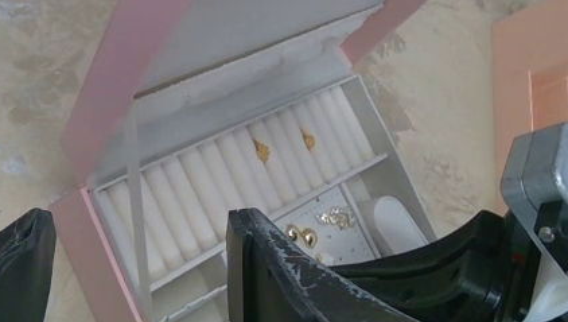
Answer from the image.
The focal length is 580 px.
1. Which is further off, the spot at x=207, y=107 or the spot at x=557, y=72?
Of the spot at x=207, y=107 and the spot at x=557, y=72, the more remote from the camera is the spot at x=557, y=72.
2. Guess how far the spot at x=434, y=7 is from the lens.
Looking through the camera, the spot at x=434, y=7 is about 65.0 centimetres away.
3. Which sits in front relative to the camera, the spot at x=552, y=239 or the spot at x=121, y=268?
Of the spot at x=552, y=239 and the spot at x=121, y=268, the shallower in depth is the spot at x=552, y=239.
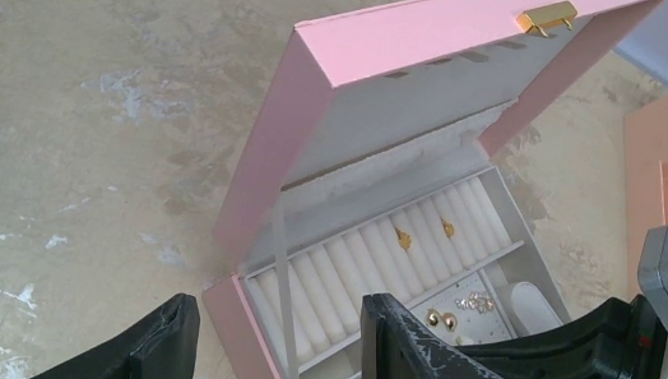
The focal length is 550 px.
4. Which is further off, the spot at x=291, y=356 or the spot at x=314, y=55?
Of the spot at x=291, y=356 and the spot at x=314, y=55, the more remote from the camera is the spot at x=291, y=356.
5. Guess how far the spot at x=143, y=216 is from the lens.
Looking through the camera, the spot at x=143, y=216 is about 37.8 centimetres away.
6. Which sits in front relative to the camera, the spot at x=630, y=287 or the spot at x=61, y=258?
Of the spot at x=630, y=287 and the spot at x=61, y=258, the shallower in depth is the spot at x=61, y=258.
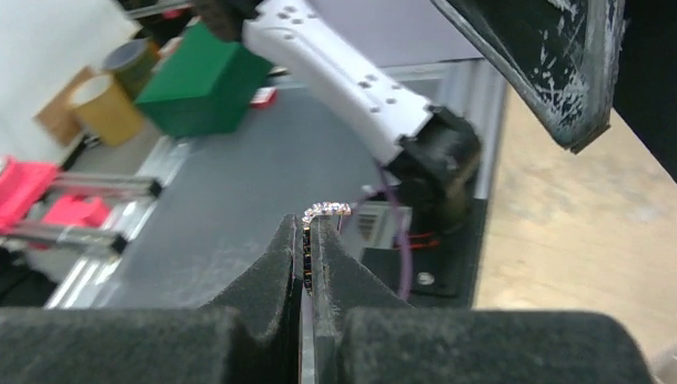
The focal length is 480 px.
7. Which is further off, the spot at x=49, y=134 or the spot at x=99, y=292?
Of the spot at x=49, y=134 and the spot at x=99, y=292, the more remote from the camera is the spot at x=49, y=134.
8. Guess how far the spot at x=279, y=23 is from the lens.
Looking through the camera, the spot at x=279, y=23 is about 45.4 centimetres away.
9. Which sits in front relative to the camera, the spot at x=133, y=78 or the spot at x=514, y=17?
Of the spot at x=133, y=78 and the spot at x=514, y=17, the shallower in depth is the spot at x=514, y=17.
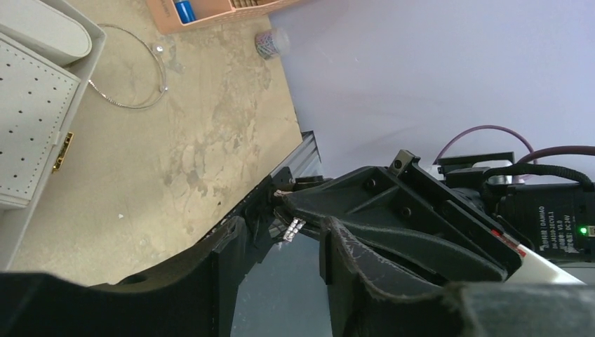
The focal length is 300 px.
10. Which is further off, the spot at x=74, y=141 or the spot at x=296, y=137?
Of the spot at x=74, y=141 and the spot at x=296, y=137, the more remote from the camera is the spot at x=296, y=137.
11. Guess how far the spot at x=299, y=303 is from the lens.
Looking through the camera, the spot at x=299, y=303 is about 70.1 centimetres away.
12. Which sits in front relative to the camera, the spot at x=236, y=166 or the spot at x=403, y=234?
Of the spot at x=236, y=166 and the spot at x=403, y=234, the shallower in depth is the spot at x=403, y=234.
